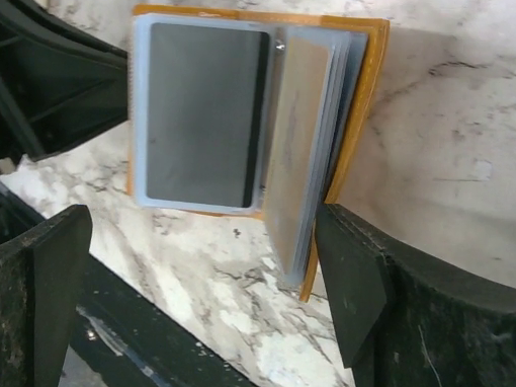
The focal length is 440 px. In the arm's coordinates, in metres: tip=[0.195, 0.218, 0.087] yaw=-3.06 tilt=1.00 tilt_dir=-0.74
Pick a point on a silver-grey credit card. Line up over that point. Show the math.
Silver-grey credit card: pixel (202, 114)
Where the gripper would land: (274, 189)
Offset right in the picture ~ -0.028 m
Offset up in the picture ~ 0.028 m
Picture right, in the arm's axes = (cos(yaw), sin(yaw)) = (cos(-3.06), sin(-3.06)) = (-0.997, -0.082)
Picture up, in the arm's axes = (-sin(yaw), cos(yaw)) = (0.082, -0.997)
Move = offset right * picture right + offset up * picture up = -0.028 * (-0.997, -0.082) + 0.028 * (0.082, -0.997) = (0.030, -0.026) m
New position = tip + move = (0.195, 0.218) + (0.030, -0.026) = (0.225, 0.192) m
Distance to move = sqrt(0.030**2 + (-0.026)**2) = 0.040 m
Lined up before the move (within 0.02 m)? 0.040 >= 0.02, so no
